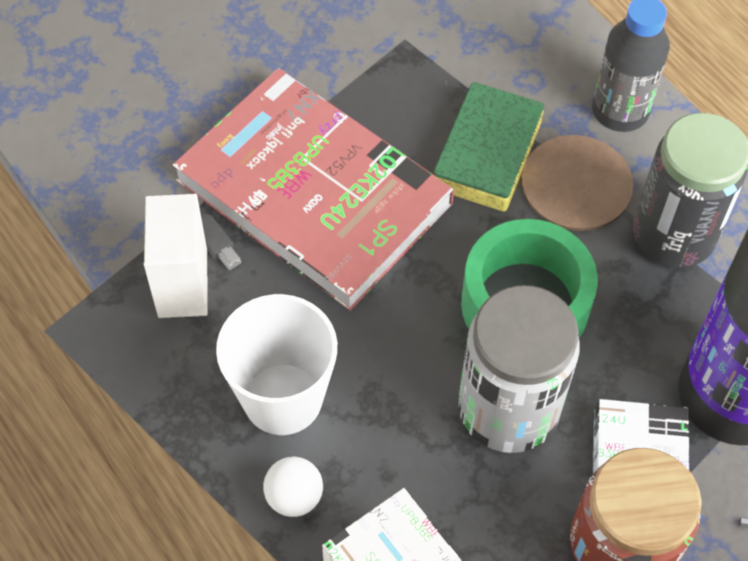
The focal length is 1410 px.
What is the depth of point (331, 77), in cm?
123.0
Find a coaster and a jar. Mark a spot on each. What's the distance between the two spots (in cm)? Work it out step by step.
Coaster: pixel (577, 182), depth ≈ 117.4 cm
Jar: pixel (690, 189), depth ≈ 104.4 cm
Difference in the image plane ≈ 6.7 cm
Depth difference = 117.4 - 104.4 = 13.0 cm
Distance = √(difference in the image plane² + depth difference²) = √(6.7² + 13.0²) = 14.6 cm
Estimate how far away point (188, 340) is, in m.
1.10
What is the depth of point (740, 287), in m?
0.92
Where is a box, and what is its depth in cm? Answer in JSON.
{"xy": [175, 255], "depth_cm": 104.2}
